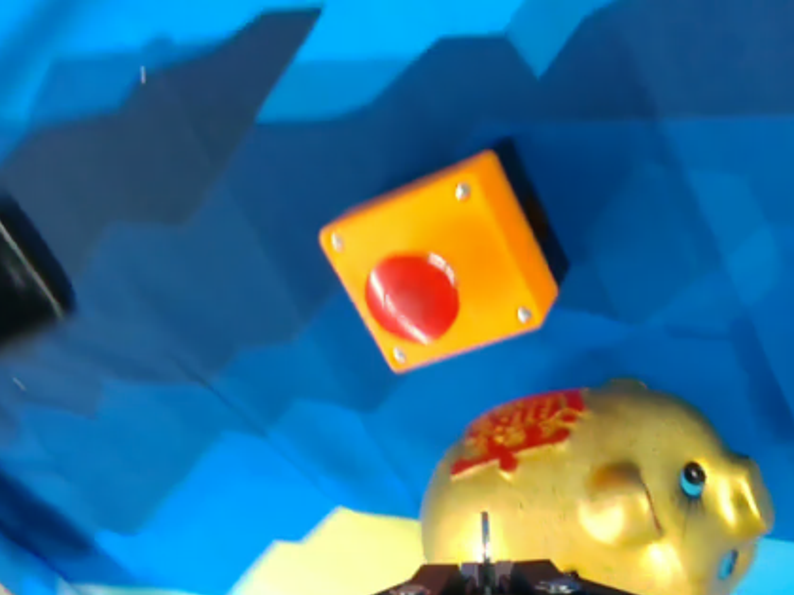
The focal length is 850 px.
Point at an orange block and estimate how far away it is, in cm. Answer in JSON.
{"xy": [435, 254], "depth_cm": 35.2}
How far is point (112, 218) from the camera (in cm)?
47.5
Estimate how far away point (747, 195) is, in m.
0.37
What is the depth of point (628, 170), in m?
0.38
